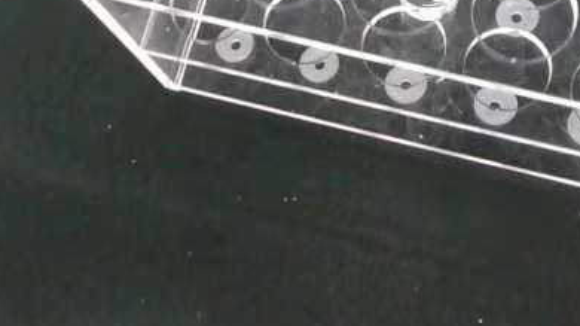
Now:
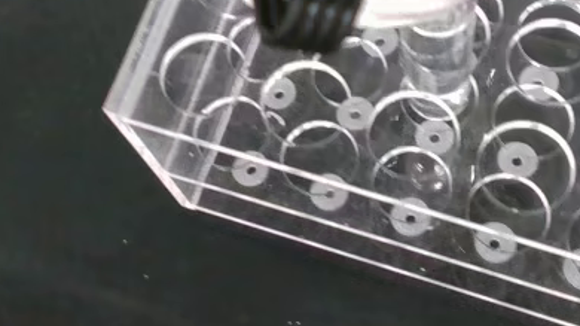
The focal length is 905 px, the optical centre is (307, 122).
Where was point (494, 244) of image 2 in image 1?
[494, 106]
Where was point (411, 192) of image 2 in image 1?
[404, 54]
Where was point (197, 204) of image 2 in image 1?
[181, 84]
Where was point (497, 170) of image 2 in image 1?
[495, 26]
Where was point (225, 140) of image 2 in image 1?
[205, 12]
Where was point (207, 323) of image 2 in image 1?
[200, 205]
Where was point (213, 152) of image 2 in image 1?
[193, 25]
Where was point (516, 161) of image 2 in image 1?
[516, 17]
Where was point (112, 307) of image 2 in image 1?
[100, 194]
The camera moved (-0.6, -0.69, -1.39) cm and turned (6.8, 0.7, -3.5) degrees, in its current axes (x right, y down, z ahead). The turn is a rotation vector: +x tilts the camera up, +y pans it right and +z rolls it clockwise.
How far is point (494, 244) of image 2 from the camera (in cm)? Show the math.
In image 1: (494, 106)
Lens distortion: small
With the camera's turn undone = (494, 106) rotated by (-6.8, -0.7, 3.5) degrees = (481, 225)
Shift in y = 225 - 244 = -19 px
Pixels from centre = 225 - 122 = 103 px
Depth = (focal length × move down - pixels from centre × move ahead) / shift = (905 × (-0.69) - 103 × (-1.39)) / (-19) = (-624.45 - (-143.17)) / (-19) = -481.28 / (-19) = 25.3 cm
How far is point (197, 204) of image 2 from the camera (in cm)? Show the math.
In image 1: (181, 84)
Lens distortion: small
With the camera's turn undone = (181, 84) rotated by (-6.8, -0.7, 3.5) degrees = (169, 184)
Shift in x = 169 - 197 = -28 px
Pixels from centre = 169 - 307 = -138 px
Depth = (focal length × move right - pixels from centre × move ahead) / shift = (905 × (-0.6) - (-138) × (-1.39)) / (-28) = (-543 - 191.82) / (-28) = -734.82 / (-28) = 26.2 cm
